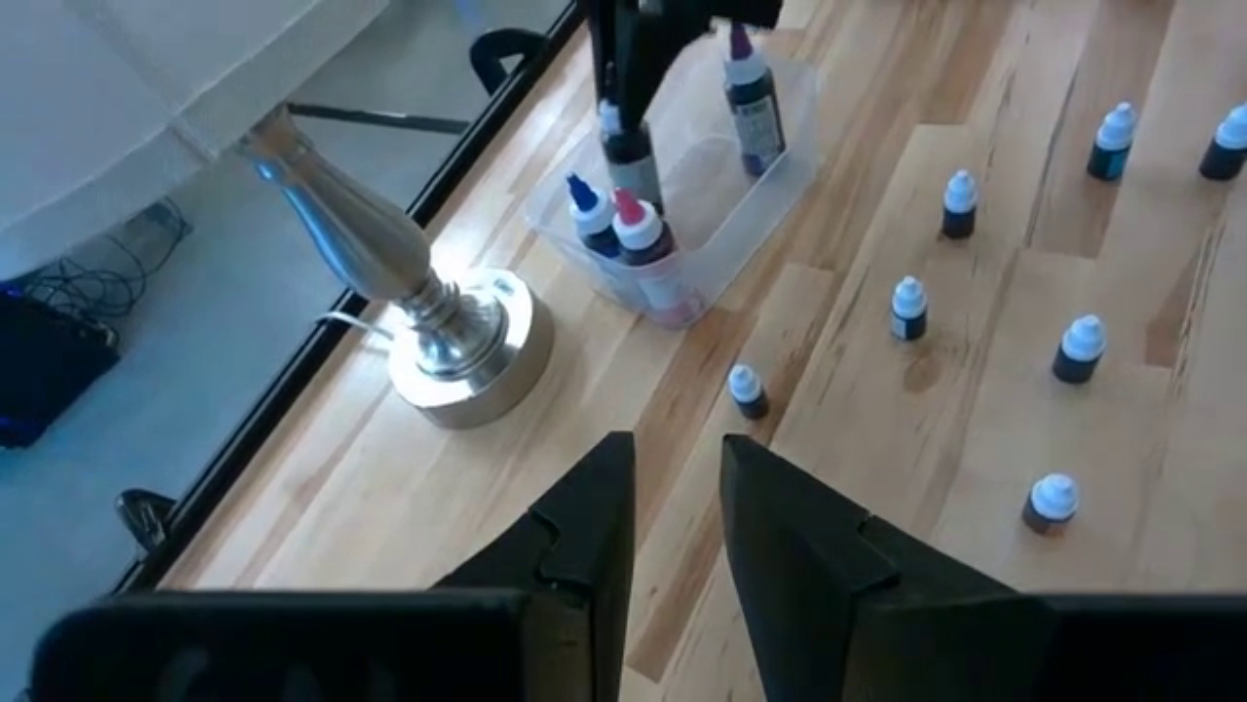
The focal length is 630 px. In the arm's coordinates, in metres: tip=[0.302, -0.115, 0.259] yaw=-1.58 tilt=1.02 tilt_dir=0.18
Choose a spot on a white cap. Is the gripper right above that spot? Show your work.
White cap: at (1055, 494)
Where the gripper would land: (799, 699)
Gap right in the picture ≈ 0.129 m
Gap up in the picture ≈ 0.070 m
Picture right, in the arm's axes = (cos(yaw), sin(yaw)) = (cos(-1.58), sin(-1.58)) = (-0.009, -1.000)
Picture up, in the arm's axes = (-sin(yaw), cos(yaw)) = (1.000, -0.009)
Move = gap right × picture right + gap up × picture up = 0.129 × (-0.009, -1.000) + 0.070 × (1.000, -0.009) = (0.069, -0.130) m
Goal = tip + move = (0.302, -0.115) + (0.069, -0.130) = (0.371, -0.245) m
Distance to move = √(0.069² + (-0.130)²) = 0.147 m
Lined up (within 0.02 m)? 0.147 ≥ 0.02, so no
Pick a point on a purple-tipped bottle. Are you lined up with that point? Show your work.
Purple-tipped bottle: at (751, 78)
Where the gripper would land: (799, 699)
Gap right in the picture ≈ 0.032 m (as if seen from straight overhead; perspective puts the point's pixel left of the landing spot)
Gap up in the picture ≈ 0.357 m
Picture right, in the arm's axes = (cos(yaw), sin(yaw)) = (cos(-1.58), sin(-1.58)) = (-0.009, -1.000)
Picture up, in the arm's axes = (-sin(yaw), cos(yaw)) = (1.000, -0.009)
Move = gap right × picture right + gap up × picture up = 0.032 × (-0.009, -1.000) + 0.357 × (1.000, -0.009) = (0.357, -0.035) m
Goal = tip + move = (0.302, -0.115) + (0.357, -0.035) = (0.659, -0.150) m
Distance to move = √(0.357² + (-0.035)²) = 0.359 m
Lined up (within 0.02 m)? 0.359 ≥ 0.02, so no
